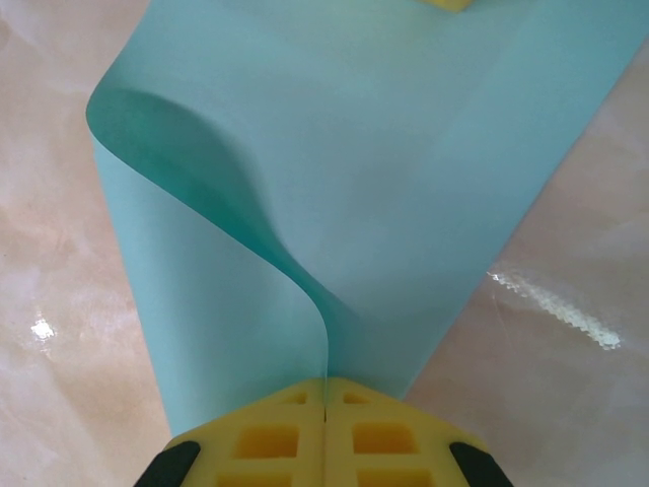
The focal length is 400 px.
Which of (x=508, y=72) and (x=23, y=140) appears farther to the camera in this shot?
(x=23, y=140)

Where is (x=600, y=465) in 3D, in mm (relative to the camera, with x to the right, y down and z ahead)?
(60, 48, 87)

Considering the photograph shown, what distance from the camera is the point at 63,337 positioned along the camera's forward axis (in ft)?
0.353

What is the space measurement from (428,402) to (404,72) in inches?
2.89

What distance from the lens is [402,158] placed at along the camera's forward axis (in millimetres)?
86

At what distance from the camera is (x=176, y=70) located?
0.302 feet

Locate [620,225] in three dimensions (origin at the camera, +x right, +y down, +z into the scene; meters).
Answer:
(0.060, -0.004, 0.080)

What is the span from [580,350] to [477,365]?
0.022 m

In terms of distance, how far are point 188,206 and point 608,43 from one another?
0.308 ft

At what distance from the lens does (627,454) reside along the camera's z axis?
0.085m

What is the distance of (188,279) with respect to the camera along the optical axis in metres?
0.095

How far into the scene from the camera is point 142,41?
93 mm

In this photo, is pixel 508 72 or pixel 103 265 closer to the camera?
pixel 508 72

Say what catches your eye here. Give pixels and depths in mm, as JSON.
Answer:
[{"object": "soft rounded bend", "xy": [255, 233], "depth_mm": 92}]

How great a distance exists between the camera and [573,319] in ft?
0.276

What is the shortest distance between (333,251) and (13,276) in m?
0.089

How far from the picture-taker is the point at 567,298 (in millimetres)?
84
